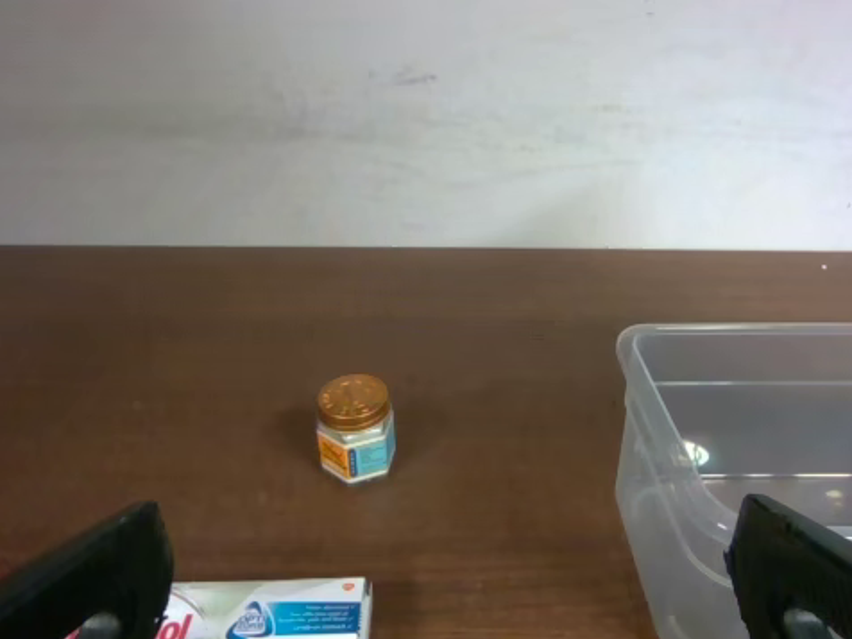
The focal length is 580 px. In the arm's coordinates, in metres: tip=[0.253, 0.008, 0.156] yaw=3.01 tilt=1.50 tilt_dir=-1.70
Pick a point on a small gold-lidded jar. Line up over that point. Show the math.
Small gold-lidded jar: at (357, 414)
Spot straight below the gripper: below the image
Error right in the image: about -0.054 m
Error up in the image: about 0.186 m
Image right, in the arm's axes = (cos(yaw), sin(yaw)) = (cos(3.01), sin(3.01)) = (-0.991, 0.131)
Image up, in the arm's axes = (-sin(yaw), cos(yaw)) = (-0.131, -0.991)
Move = error right * image right + error up * image up = -0.054 * (-0.991, 0.131) + 0.186 * (-0.131, -0.991) = (0.029, -0.191) m
Target = tip + move = (0.253, 0.008) + (0.029, -0.191) = (0.282, -0.183) m
Distance to move = sqrt(0.029^2 + (-0.191)^2) = 0.193 m
Already lined up (within 0.02 m)? 0.193 >= 0.02, so no
